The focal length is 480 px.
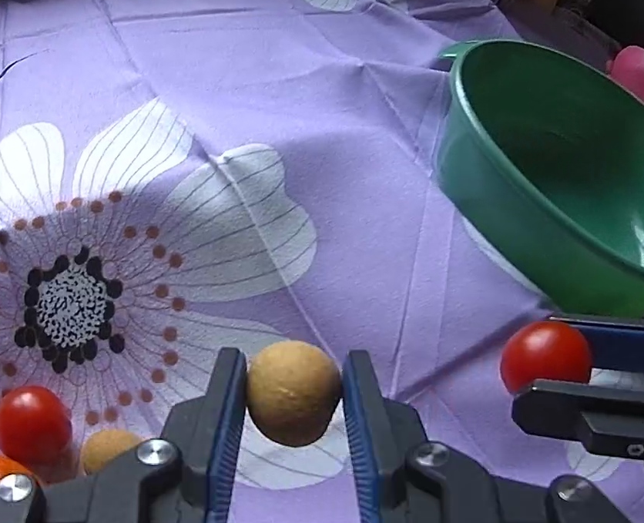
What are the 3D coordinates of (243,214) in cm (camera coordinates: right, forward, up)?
(-3.5, 21.0, 2.1)

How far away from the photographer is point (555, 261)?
19.9 cm

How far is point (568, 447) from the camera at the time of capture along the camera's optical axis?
18.0cm

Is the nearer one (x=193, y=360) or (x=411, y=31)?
(x=193, y=360)

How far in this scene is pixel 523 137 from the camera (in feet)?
1.071

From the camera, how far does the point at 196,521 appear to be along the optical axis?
0.067 meters

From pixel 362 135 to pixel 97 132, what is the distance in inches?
5.85

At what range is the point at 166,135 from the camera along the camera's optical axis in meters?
0.234

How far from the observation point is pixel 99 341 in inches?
7.04

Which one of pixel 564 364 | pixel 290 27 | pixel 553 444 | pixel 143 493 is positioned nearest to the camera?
pixel 143 493

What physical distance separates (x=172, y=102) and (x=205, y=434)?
9.20 inches

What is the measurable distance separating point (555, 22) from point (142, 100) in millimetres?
648

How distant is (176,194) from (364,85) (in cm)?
17.8

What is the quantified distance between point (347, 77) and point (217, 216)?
6.93 inches

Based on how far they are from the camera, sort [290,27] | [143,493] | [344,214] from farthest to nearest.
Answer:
[290,27] > [344,214] > [143,493]

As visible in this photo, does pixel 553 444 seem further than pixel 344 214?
No

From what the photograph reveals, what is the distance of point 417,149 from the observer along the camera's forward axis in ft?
0.979

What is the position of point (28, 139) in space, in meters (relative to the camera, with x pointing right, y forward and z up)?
(-0.165, 0.222, 0.068)

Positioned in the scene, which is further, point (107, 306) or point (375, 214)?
point (375, 214)

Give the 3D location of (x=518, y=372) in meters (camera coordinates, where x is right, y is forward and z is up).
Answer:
(0.058, 0.128, -0.033)

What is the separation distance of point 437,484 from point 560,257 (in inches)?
6.16

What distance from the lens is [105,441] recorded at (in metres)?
0.144

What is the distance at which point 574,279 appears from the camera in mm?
199
